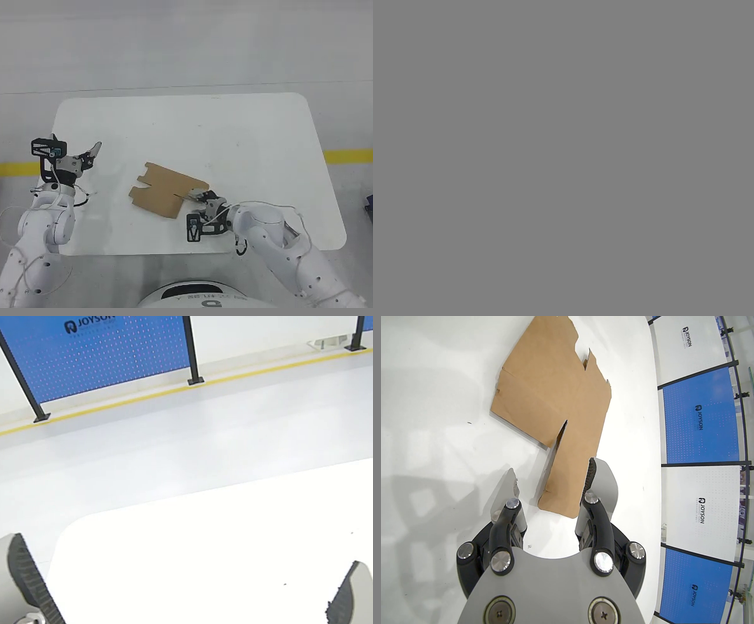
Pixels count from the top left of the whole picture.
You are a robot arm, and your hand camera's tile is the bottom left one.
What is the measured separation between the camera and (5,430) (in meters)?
2.87

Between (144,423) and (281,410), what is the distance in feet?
3.23

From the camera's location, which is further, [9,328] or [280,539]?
[9,328]

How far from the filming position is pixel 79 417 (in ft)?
9.11

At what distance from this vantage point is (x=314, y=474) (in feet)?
1.48

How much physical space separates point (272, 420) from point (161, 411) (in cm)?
88.1

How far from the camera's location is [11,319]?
2444 millimetres

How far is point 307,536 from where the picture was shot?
353 mm

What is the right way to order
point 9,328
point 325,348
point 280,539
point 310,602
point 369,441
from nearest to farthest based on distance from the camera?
point 310,602 → point 280,539 → point 369,441 → point 9,328 → point 325,348

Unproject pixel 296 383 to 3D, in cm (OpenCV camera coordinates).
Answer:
(82.7, -63.9, 249.1)

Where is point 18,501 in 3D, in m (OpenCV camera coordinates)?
(-1.045, 0.188, 1.871)

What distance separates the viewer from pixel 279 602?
285 mm

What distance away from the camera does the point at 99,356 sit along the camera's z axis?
2.63 metres

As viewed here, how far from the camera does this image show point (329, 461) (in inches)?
64.13

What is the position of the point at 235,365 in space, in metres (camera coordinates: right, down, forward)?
(0.414, -0.858, 2.810)

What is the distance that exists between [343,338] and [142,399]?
178.0 centimetres

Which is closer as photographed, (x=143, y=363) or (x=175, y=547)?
(x=175, y=547)

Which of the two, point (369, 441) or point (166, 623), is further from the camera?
point (369, 441)

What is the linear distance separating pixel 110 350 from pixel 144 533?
8.156ft

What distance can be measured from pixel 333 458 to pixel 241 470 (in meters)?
0.48

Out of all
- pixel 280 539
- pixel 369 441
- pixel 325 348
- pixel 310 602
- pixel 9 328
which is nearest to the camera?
pixel 310 602

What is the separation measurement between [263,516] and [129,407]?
2.46m

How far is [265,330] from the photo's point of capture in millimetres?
2690
